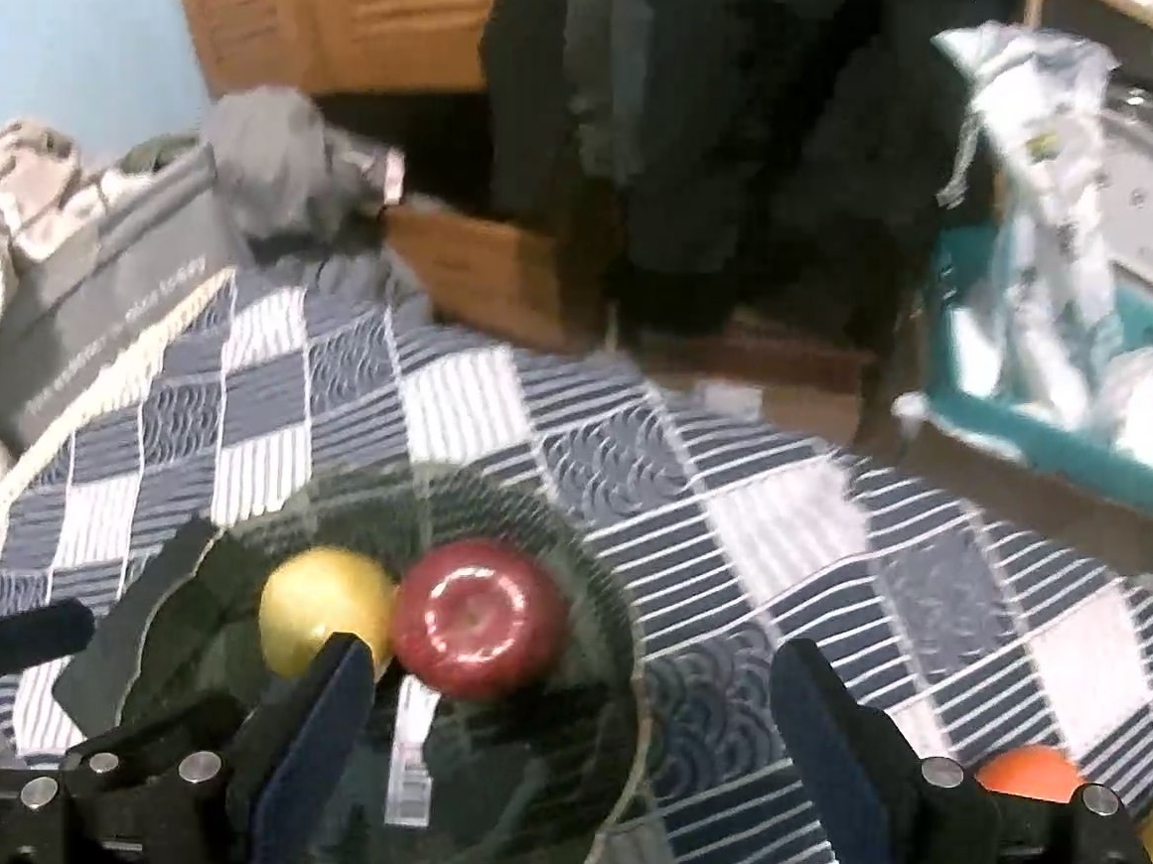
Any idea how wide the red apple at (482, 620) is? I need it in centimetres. 7.2
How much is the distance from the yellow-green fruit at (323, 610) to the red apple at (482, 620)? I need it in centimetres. 7.1
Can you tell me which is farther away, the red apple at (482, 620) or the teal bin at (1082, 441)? teal bin
